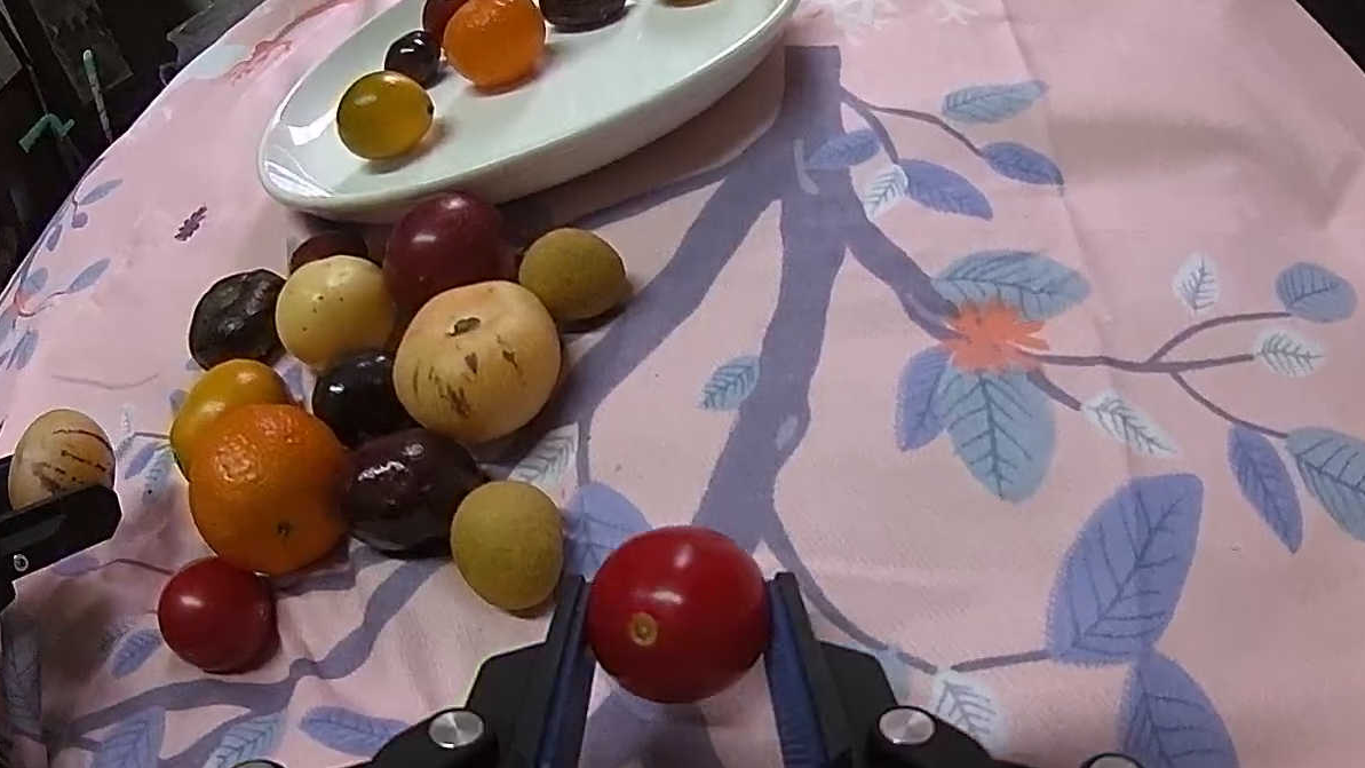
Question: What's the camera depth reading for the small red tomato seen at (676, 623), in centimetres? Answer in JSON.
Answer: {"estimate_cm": 10.2}

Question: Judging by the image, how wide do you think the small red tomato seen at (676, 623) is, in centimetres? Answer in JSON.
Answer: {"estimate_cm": 2.9}

